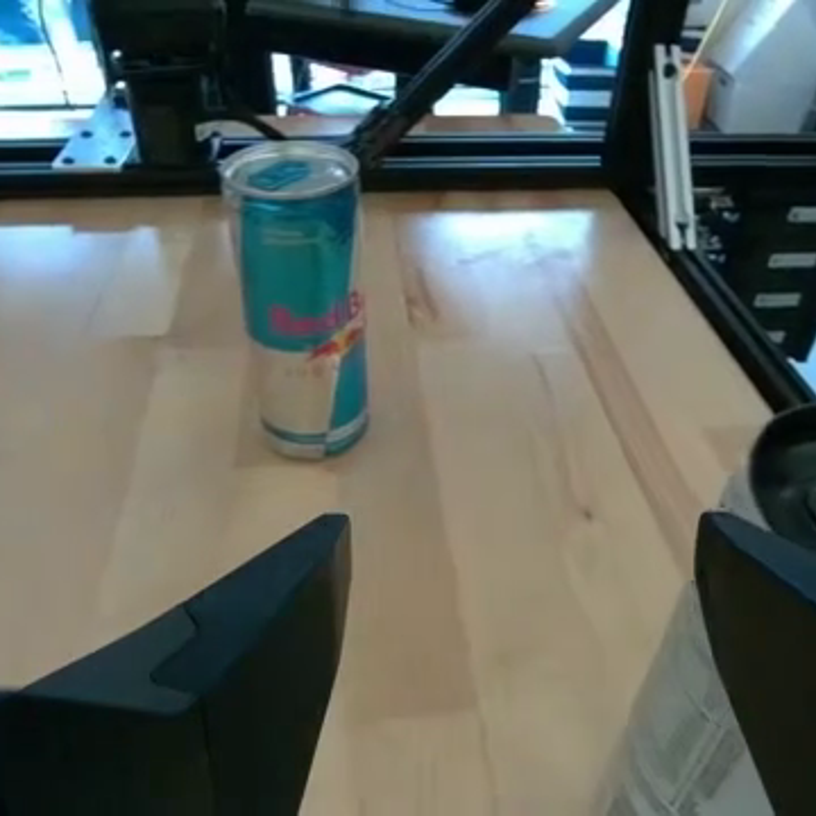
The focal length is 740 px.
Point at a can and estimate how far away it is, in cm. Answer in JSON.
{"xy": [291, 180], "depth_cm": 28.4}
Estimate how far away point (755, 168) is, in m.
0.606
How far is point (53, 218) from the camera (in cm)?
52.0
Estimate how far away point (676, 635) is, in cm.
16.3
